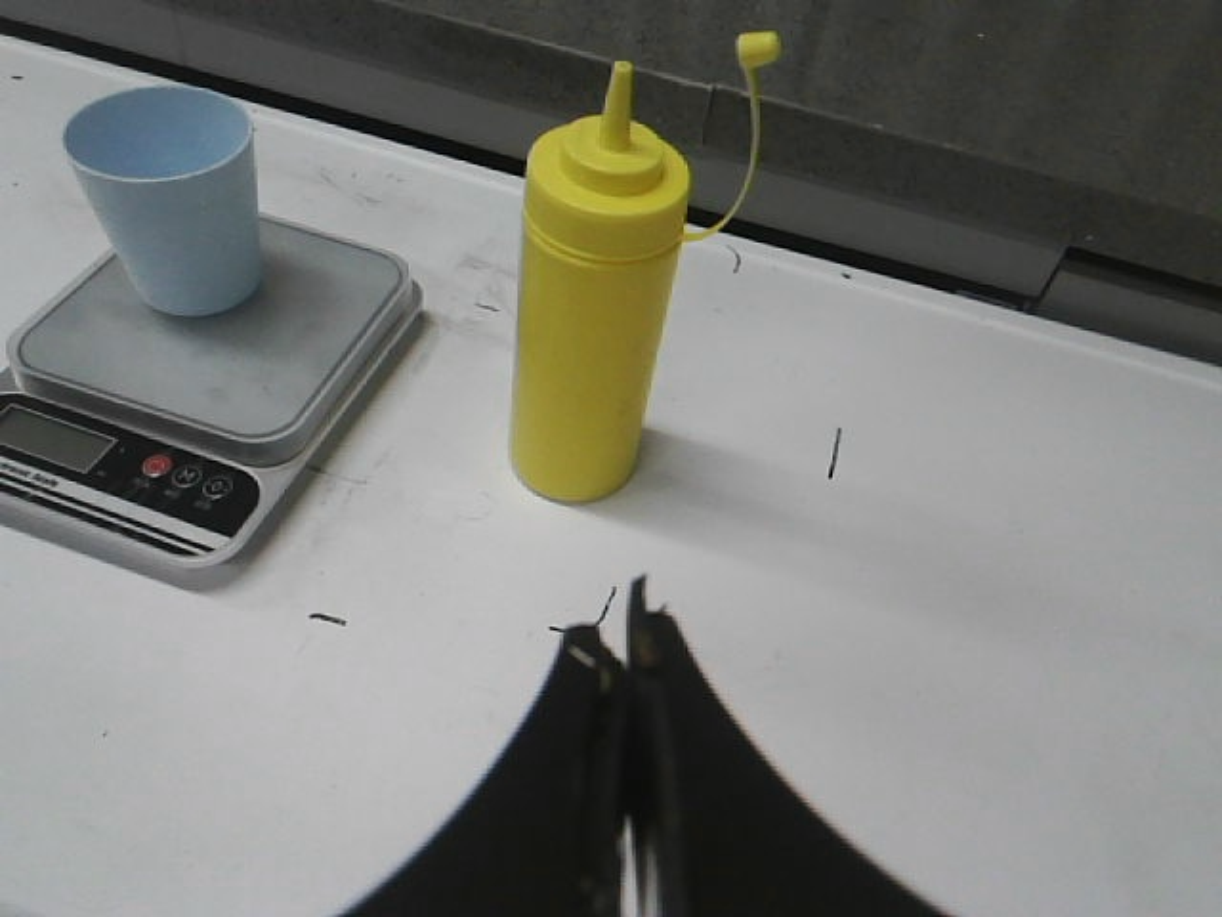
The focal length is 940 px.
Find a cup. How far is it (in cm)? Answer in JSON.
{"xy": [170, 197], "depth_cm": 38.8}
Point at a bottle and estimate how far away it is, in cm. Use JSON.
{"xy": [592, 316], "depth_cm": 36.0}
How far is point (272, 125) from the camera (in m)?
0.64
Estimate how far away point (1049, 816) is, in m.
0.37
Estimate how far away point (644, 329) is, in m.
0.37
